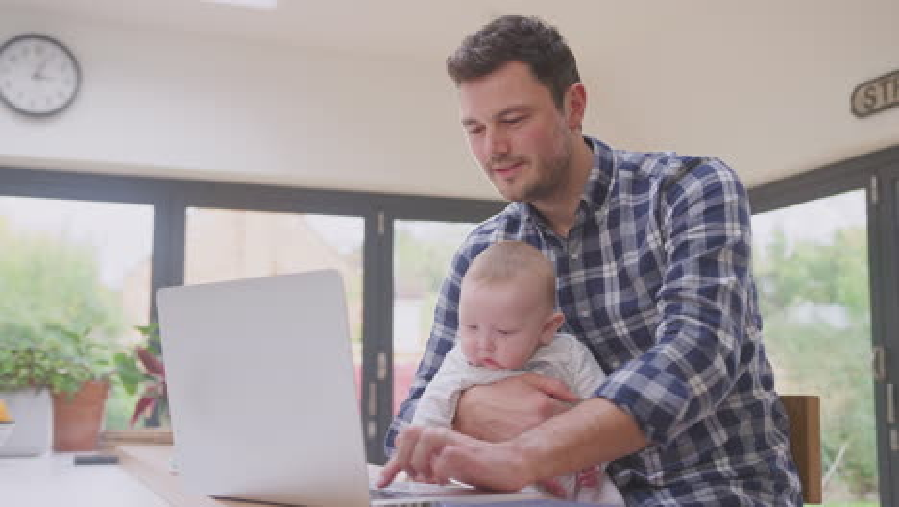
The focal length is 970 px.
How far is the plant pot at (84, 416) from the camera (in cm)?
276.2
